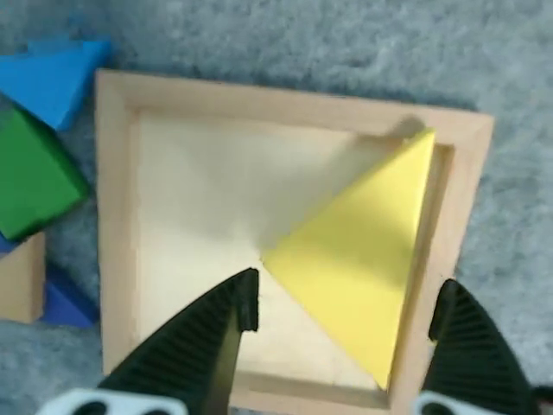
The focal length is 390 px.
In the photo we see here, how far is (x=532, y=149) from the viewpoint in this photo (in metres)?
0.123

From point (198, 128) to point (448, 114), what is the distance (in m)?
0.079

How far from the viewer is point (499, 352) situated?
86 mm

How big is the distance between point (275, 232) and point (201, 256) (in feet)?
0.096

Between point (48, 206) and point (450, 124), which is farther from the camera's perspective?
point (48, 206)

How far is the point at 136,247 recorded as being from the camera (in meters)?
0.143

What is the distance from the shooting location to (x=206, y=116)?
0.128 m

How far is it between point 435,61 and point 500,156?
0.037 meters

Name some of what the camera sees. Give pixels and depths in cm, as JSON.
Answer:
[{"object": "wooden tray", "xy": [117, 215], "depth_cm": 13.5}]

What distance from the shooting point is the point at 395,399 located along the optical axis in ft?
0.474

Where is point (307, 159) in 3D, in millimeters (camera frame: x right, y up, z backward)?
(7, 16, -129)

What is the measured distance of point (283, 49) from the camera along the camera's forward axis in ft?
0.400

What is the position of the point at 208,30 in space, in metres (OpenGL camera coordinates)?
(-0.024, 0.056, -0.123)

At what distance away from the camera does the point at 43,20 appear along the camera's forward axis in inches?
4.98

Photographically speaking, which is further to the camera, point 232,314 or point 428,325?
point 428,325

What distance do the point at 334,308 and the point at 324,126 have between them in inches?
2.31

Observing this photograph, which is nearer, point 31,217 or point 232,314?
point 232,314

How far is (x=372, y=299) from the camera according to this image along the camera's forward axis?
0.413ft
